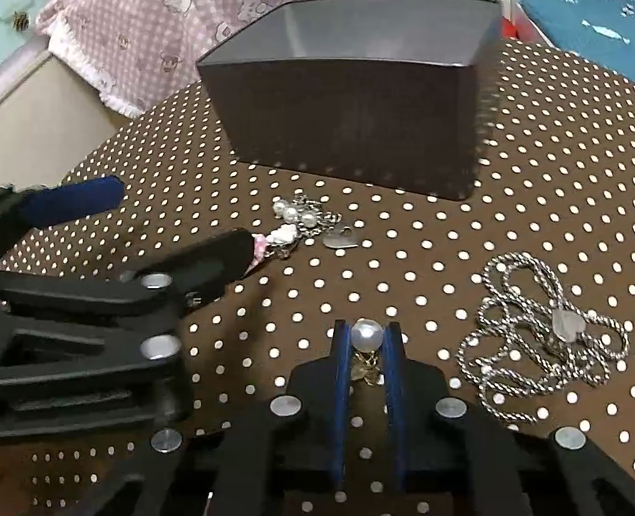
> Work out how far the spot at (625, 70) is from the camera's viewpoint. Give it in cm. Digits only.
62.9
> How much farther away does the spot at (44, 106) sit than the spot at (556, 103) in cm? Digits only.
53.9
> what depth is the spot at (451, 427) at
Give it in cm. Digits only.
7.3
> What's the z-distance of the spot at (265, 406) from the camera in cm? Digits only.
8.3
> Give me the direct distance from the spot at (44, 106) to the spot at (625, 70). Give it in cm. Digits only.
143.8
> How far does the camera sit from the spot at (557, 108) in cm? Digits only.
19.2
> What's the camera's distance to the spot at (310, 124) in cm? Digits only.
17.6
